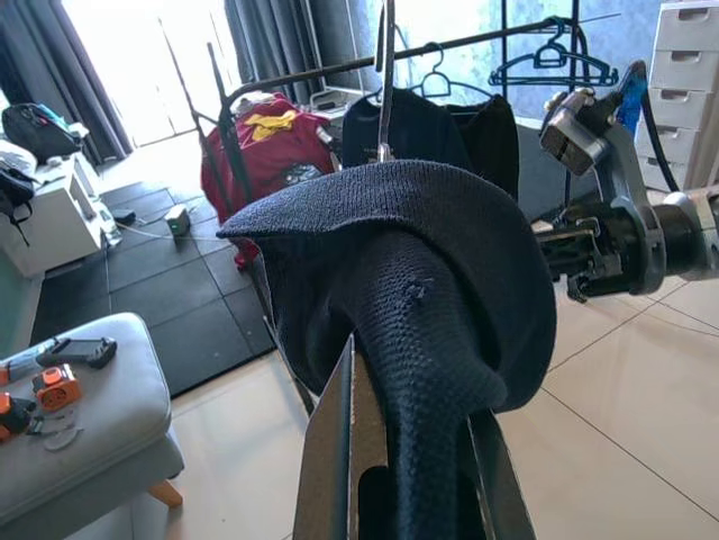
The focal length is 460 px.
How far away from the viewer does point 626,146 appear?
286mm

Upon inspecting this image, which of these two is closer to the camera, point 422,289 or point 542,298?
point 422,289

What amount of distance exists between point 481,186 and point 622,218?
0.703ft

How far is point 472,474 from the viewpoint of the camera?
0.065m

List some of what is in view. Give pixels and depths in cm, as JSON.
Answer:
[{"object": "grey ottoman", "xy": [79, 451], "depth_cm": 90.9}]

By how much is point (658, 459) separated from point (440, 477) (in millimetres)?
1289

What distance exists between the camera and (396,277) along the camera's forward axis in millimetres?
86

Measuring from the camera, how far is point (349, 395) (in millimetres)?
73

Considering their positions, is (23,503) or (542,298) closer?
(542,298)

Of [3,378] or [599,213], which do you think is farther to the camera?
[3,378]

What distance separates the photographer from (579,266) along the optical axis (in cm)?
28.3

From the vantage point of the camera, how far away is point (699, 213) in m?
0.276

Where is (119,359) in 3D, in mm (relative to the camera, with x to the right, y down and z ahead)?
(-599, 222, 1117)

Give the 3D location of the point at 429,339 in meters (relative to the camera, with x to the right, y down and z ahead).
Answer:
(0.011, 0.011, 0.074)

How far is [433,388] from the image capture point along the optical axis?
68 millimetres

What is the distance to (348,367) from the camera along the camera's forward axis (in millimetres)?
77

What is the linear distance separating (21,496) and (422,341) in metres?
1.109

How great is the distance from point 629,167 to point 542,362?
0.723ft
